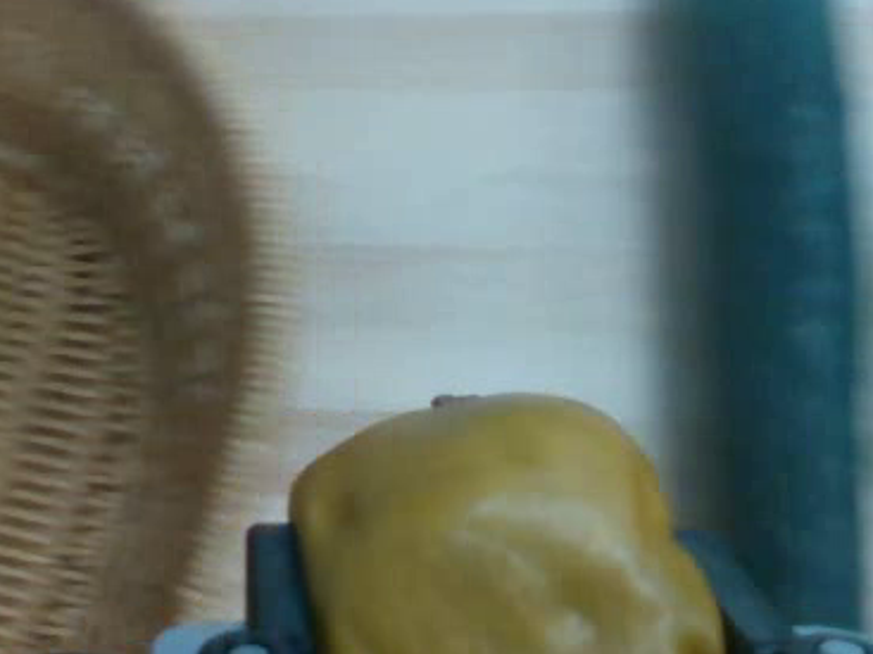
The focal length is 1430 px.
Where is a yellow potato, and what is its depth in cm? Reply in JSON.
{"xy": [517, 600], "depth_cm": 14.7}
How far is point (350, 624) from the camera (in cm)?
15.1
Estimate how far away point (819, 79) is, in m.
0.35
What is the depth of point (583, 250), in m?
0.39
